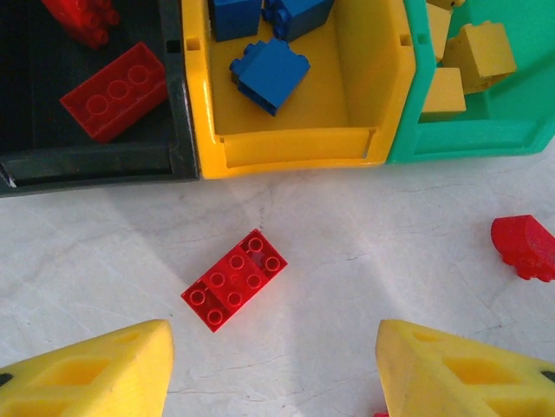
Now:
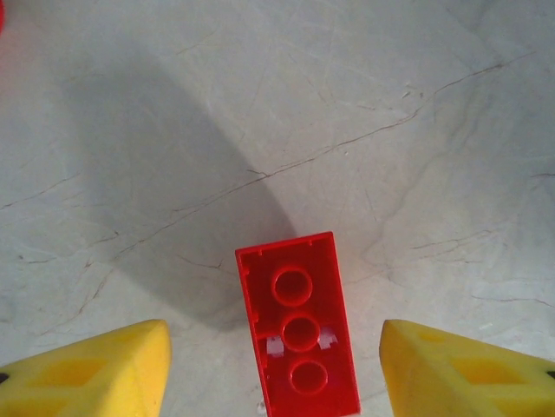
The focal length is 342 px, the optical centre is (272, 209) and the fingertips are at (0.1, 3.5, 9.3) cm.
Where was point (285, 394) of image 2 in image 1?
out of view
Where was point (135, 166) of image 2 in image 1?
[319, 353]
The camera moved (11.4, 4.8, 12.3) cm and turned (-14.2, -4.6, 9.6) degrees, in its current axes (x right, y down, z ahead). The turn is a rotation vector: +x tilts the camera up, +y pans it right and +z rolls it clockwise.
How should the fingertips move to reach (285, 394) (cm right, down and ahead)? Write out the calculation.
In image 1: out of view, so can't triangulate
Estimated depth ≈ 11.5 cm
Right of the camera = (x − centre x) × depth / focal length = (285 − 272) × 11.5 / 342 = 0.4 cm
Down from the camera = (y − centre y) × depth / focal length = (394 − 209) × 11.5 / 342 = 6.2 cm
From the fingertips = (right, down, depth) − fingertips = (0.4, 6.2, 11.5) − (0.1, 3.5, 9.3) = (0.3, 2.7, 2.2) cm
Would the fingertips close on that exact spot? no
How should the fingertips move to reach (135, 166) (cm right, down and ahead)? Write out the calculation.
In image 1: (319, 353)
Lens distortion: small
Without the rotation = (319, 353) rotated by (14.2, 4.6, -9.6) degrees = (359, 251)
Disparity in x = 359 − 135 = 224 px
Pixels from centre = 359 − 272 = 87 px
Depth = (focal length × move right − pixels from centre × move ahead) / disparity = (342 × 11.4 − 87 × 12.3) / 224 = (3898.8 − 1070.1) / 224 = 2828.7 / 224 = 12.6 cm
Right of the camera = (x − centre x) × depth / focal length = (135 − 272) × 12.6 / 342 = -5.0 cm
Down from the camera = (y − centre y) × depth / focal length = (166 − 209) × 12.6 / 342 = -1.6 cm
From the fingertips = (right, down, depth) − fingertips = (-5.0, -1.6, 12.6) − (0.1, 3.5, 9.3) = (-5.1, -5.1, 3.3) cm
Would the fingertips close on that exact spot? no
